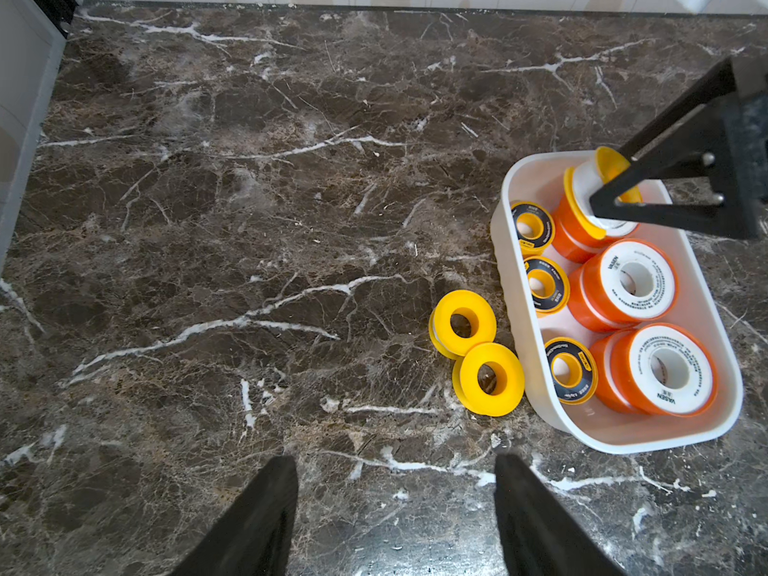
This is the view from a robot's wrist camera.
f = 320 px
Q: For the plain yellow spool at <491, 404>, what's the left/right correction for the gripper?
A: The sideways correction needed to align the end effector with the plain yellow spool at <491, 404> is 8.3 centimeters right.
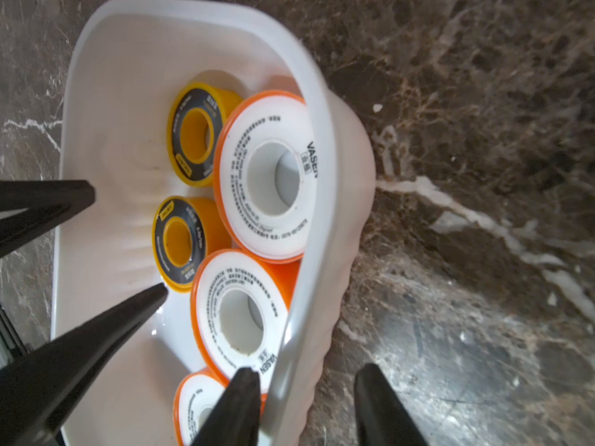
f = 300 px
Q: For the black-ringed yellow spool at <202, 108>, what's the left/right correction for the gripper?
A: The sideways correction needed to align the end effector with the black-ringed yellow spool at <202, 108> is 5.9 centimeters left.
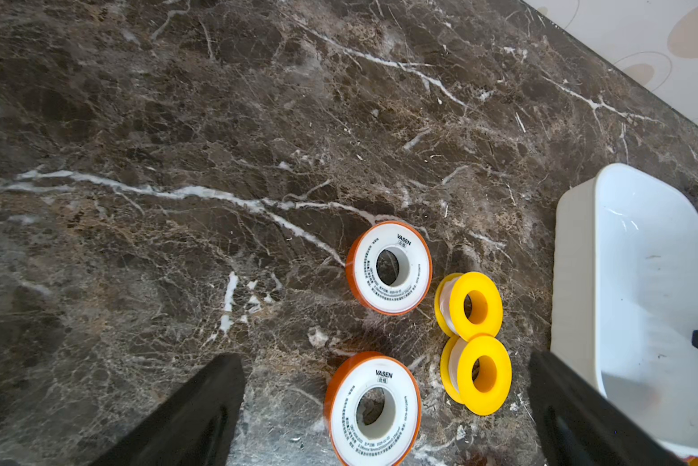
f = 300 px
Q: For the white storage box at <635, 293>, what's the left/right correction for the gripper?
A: The sideways correction needed to align the end effector with the white storage box at <635, 293> is 31.8 centimeters right.
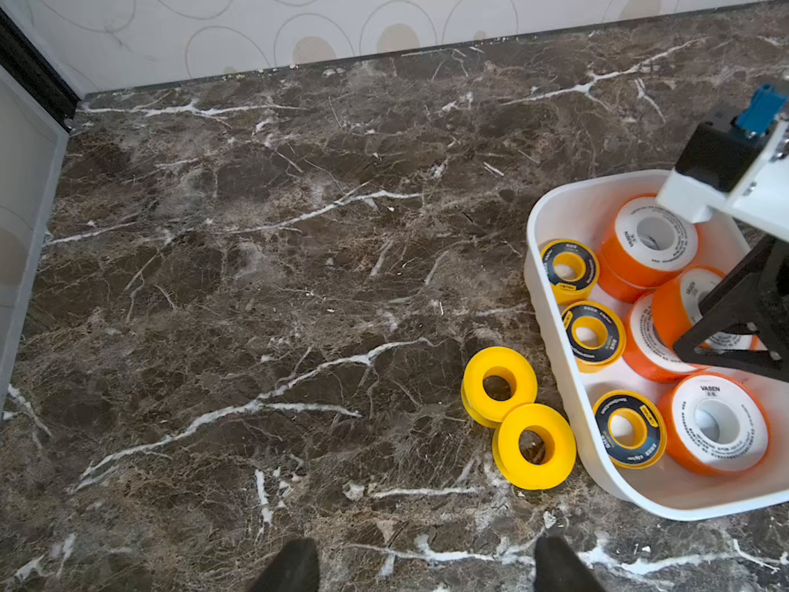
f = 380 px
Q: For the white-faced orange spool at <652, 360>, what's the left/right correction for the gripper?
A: The sideways correction needed to align the end effector with the white-faced orange spool at <652, 360> is 18.4 centimeters right.
